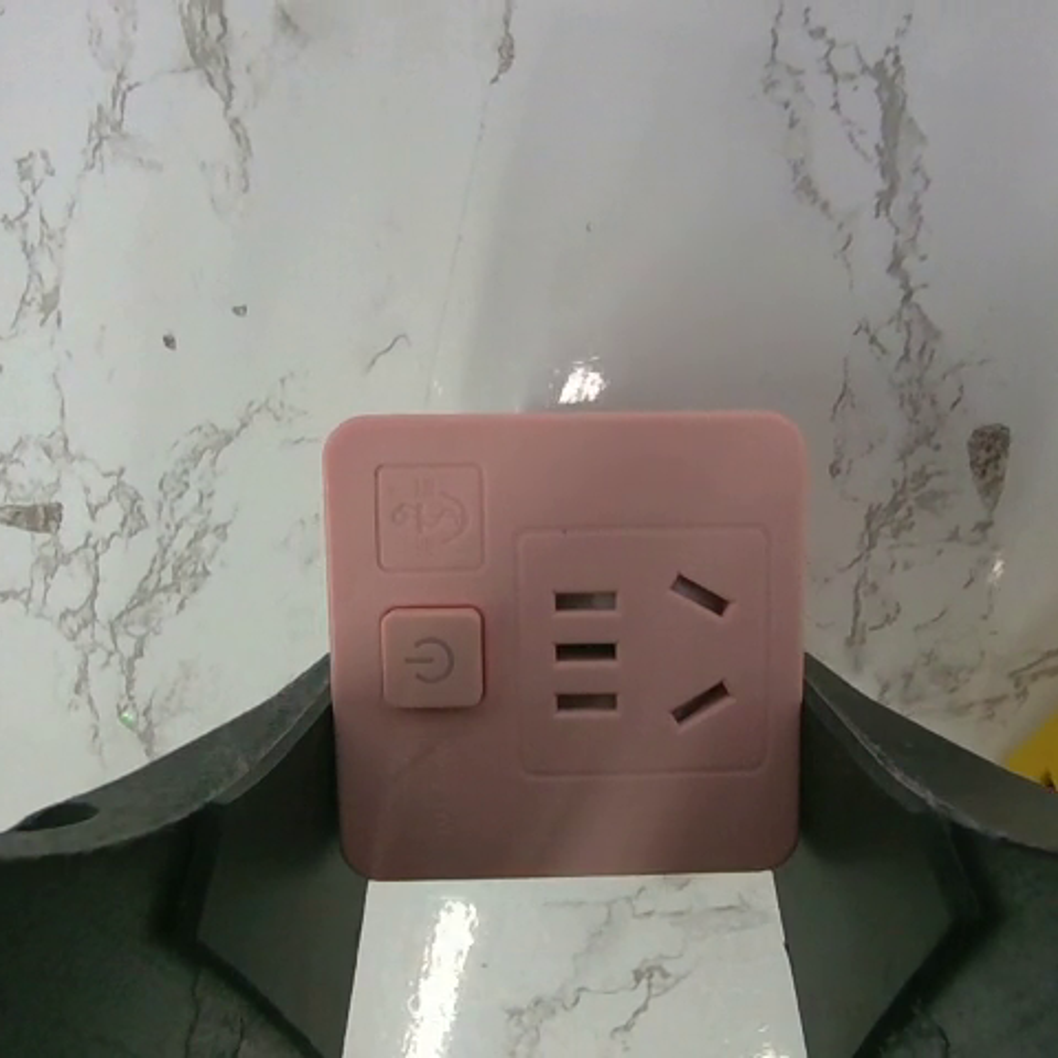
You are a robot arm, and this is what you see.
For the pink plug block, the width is 2.3 inches.
